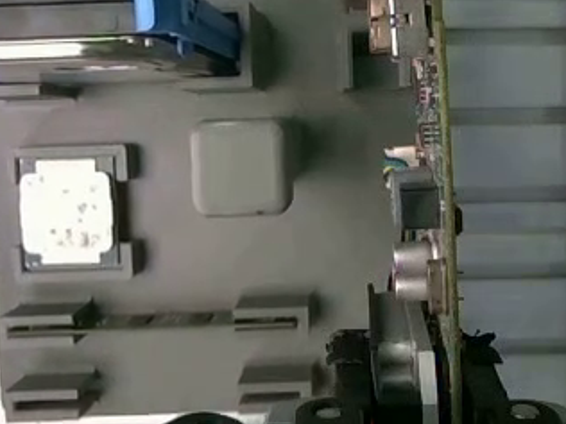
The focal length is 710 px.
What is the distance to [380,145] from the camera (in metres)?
0.341

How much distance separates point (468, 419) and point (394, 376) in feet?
0.049

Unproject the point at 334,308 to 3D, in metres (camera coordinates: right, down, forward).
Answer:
(0.026, 0.048, 0.354)

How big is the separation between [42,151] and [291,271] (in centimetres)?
13.1

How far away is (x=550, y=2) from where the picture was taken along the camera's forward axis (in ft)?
1.066

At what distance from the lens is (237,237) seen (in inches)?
13.96

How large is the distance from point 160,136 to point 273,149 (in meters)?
0.156

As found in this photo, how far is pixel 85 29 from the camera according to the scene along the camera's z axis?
20.1 centimetres

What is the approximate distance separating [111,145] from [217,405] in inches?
5.46

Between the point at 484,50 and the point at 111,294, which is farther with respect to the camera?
the point at 111,294

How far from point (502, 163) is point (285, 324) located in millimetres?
131

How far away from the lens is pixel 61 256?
35.1cm

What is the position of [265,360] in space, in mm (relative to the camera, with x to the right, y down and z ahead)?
(-7, 73, 362)

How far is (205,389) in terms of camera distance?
1.206 ft

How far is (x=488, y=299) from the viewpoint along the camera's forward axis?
350mm

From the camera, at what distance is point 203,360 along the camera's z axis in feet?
1.199

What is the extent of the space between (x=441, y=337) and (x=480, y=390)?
0.020 m

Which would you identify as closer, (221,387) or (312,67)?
(312,67)

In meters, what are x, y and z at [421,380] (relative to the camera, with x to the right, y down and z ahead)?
(0.025, 0.030, 0.125)

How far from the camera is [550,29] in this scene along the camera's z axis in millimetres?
327
